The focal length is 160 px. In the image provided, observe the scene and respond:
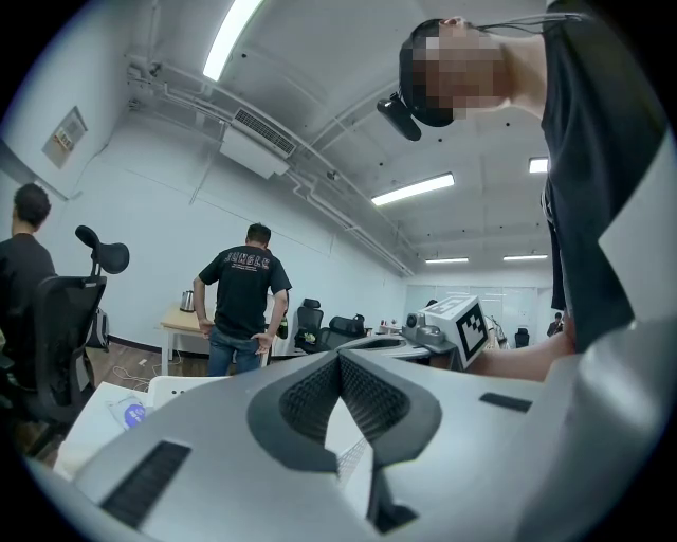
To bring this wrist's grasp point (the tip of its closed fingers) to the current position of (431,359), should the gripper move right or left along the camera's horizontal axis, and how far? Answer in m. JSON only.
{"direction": "right", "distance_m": 0.094}

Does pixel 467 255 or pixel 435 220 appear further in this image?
pixel 467 255

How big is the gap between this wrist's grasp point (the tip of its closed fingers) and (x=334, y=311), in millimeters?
3565

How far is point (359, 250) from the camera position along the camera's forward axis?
425.1 centimetres

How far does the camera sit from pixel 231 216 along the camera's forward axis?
2102mm

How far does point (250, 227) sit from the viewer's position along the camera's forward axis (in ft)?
3.721

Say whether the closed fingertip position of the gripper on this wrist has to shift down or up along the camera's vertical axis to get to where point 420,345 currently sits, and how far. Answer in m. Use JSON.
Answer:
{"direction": "down", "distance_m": 0.034}

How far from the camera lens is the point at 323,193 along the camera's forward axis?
2.833m

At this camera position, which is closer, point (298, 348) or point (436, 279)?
point (298, 348)

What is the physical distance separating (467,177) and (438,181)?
4.686 feet

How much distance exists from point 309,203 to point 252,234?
2.343 metres

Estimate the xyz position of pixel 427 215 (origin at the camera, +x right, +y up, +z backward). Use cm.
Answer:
(235.2, 149.5, -376.9)

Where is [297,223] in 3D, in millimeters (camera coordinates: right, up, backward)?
(-789, 930, -2959)

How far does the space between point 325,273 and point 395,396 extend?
3368 mm

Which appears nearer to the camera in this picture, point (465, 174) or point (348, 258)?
point (465, 174)

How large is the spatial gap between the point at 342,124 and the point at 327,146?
658mm

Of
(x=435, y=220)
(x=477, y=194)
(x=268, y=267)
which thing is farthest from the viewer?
(x=435, y=220)

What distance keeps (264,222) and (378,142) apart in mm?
2302

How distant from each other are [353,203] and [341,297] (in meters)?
2.253

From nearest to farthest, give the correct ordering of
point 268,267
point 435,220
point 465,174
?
point 268,267
point 465,174
point 435,220

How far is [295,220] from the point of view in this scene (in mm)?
2922

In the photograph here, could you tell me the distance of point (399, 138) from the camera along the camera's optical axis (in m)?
1.969

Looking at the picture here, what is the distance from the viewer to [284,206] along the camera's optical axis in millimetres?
2745

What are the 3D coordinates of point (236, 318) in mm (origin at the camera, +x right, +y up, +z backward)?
(-689, -311, -948)

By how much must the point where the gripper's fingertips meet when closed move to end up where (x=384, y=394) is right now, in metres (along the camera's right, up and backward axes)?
(0.016, -0.011, 0.040)

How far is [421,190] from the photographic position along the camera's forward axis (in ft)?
6.330

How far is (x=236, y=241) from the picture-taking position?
217.8 cm
